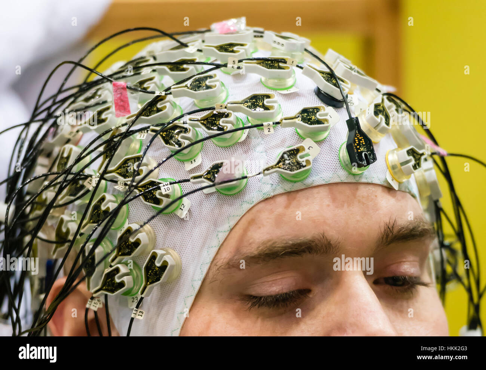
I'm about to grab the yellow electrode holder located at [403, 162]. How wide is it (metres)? 0.017 metres, roughly.
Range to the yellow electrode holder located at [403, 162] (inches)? The camera is 14.3 inches from the yellow electrode holder located at [403, 162].
